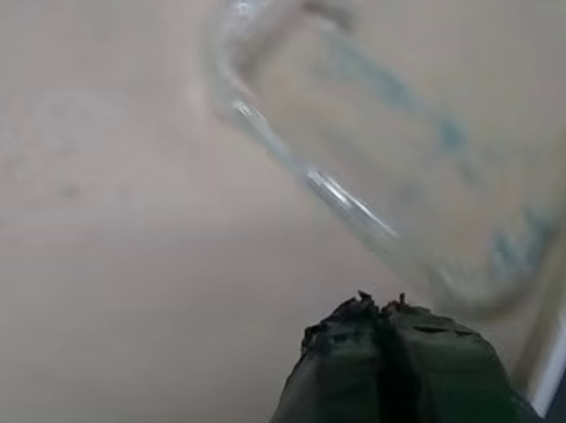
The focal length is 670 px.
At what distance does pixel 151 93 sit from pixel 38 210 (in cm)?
2.7

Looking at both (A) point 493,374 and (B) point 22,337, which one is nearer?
(A) point 493,374

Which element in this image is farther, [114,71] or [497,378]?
[114,71]

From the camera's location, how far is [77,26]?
11.6 centimetres

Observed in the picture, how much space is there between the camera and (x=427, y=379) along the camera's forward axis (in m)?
0.068

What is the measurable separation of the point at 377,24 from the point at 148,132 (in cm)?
4.6

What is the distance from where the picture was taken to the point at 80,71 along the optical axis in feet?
0.374

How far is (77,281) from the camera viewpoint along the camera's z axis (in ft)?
0.338

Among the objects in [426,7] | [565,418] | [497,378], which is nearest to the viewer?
[497,378]

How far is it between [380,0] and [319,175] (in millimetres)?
36

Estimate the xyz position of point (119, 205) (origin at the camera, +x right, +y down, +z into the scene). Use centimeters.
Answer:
(-2.6, -0.1, 10.8)

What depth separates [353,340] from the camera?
0.080 metres

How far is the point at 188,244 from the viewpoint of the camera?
0.108m

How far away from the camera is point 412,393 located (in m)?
0.069

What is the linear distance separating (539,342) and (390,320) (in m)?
0.034

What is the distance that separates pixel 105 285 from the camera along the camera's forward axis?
103 mm

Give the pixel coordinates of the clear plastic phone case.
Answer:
(399,126)

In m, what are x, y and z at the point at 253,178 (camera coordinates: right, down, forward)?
(-0.005, -0.005, 0.113)
